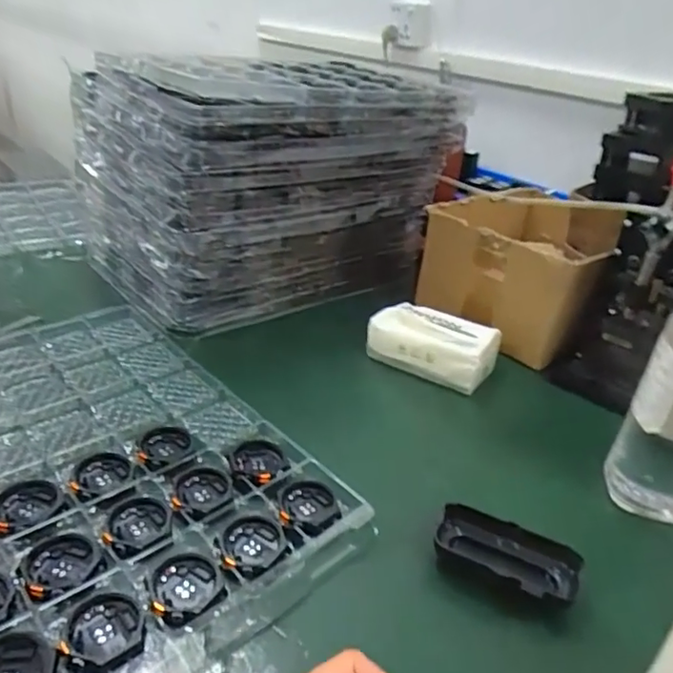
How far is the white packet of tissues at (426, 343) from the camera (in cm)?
70.3
